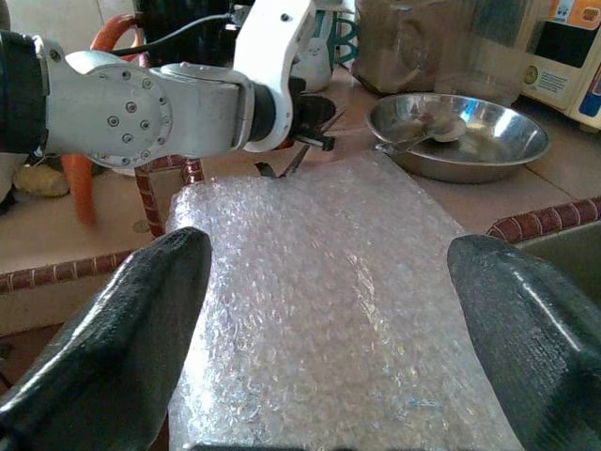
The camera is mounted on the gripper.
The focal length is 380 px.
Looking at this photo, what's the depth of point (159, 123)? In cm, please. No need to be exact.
about 23 centimetres

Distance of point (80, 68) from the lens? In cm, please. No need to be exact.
about 20 centimetres

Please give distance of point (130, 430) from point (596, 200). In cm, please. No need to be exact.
about 37 centimetres

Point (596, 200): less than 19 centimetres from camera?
no

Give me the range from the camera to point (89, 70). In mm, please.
about 197 millimetres

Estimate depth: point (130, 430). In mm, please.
about 61 millimetres

